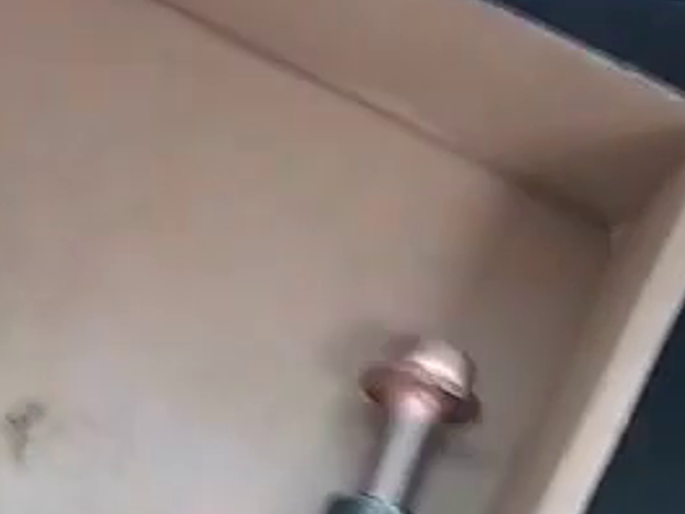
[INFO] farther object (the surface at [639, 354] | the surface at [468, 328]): the surface at [468, 328]
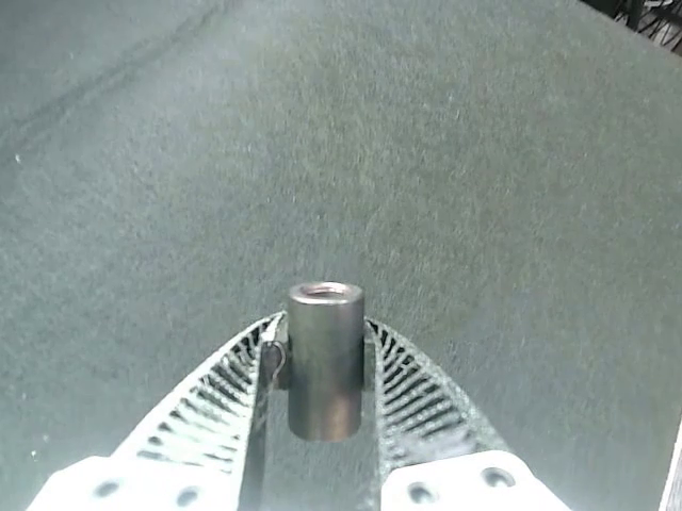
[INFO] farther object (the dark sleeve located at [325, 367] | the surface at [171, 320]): the surface at [171, 320]
